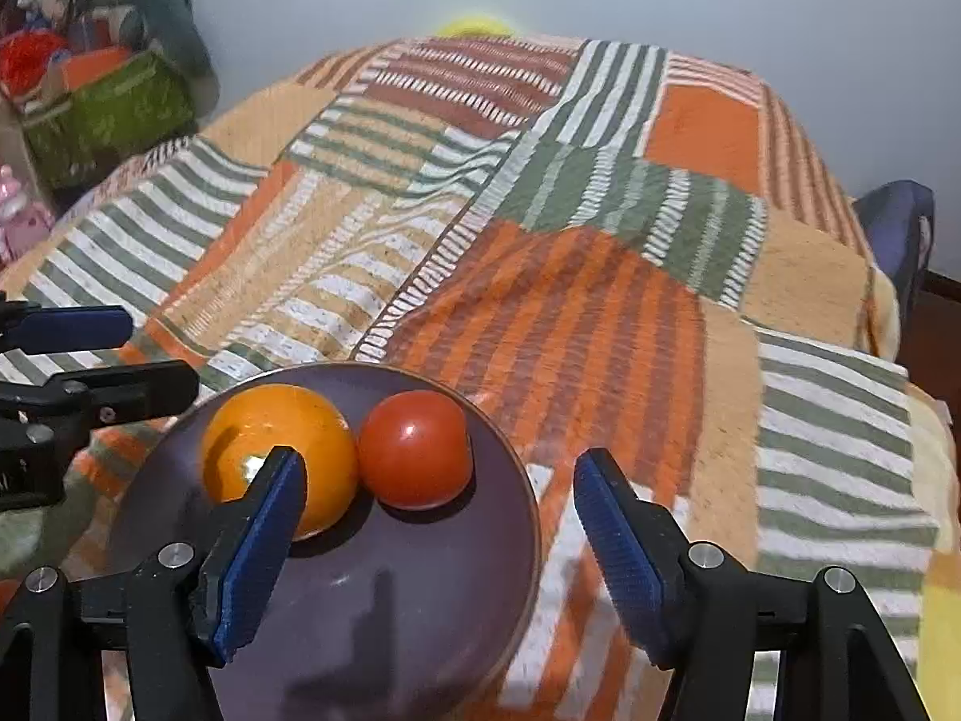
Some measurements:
Question: What's the grasp width for the red tomato?
Answer: 4.5 centimeters

Question: Out of the purple plate and the bedspread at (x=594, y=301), which is closer in?
Answer: the purple plate

Question: How far off is the purple plate at (x=371, y=613) from the bedspread?
Answer: 21.8 centimeters

